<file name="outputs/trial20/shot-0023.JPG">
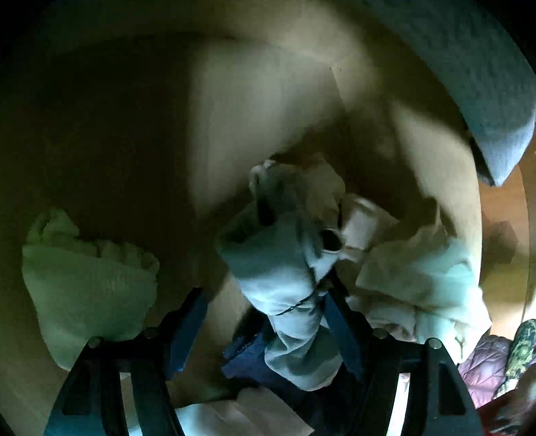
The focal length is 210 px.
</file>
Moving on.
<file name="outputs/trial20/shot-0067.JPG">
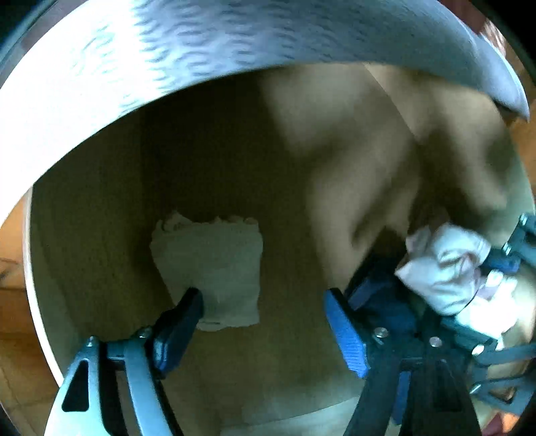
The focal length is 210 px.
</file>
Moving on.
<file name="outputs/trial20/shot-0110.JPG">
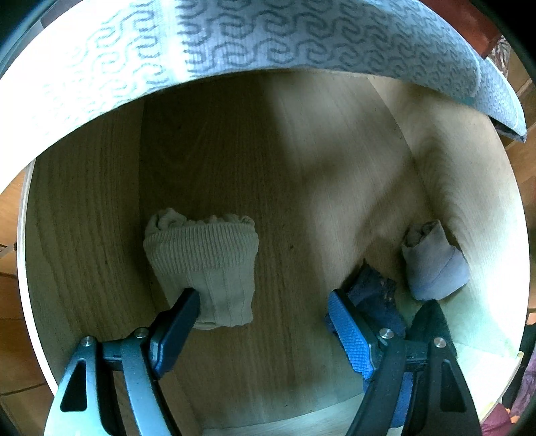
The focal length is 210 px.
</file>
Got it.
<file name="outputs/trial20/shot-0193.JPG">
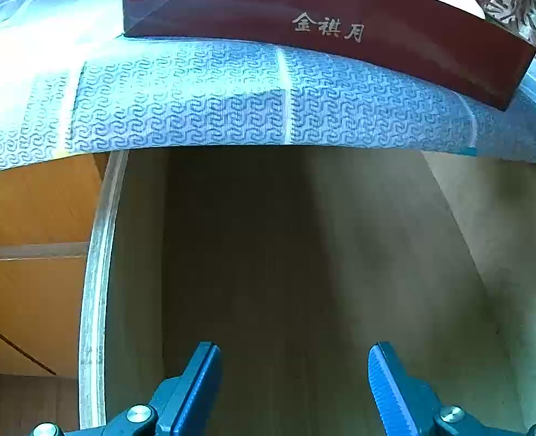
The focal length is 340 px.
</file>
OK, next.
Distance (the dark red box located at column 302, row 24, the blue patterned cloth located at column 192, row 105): 0.085 meters
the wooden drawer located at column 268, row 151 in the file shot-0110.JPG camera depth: 0.163 meters
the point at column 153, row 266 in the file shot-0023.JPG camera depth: 0.102 meters
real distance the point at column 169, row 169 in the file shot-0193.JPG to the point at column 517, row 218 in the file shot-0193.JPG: 0.333 meters
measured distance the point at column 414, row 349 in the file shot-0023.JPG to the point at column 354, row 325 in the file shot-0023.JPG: 0.030 meters
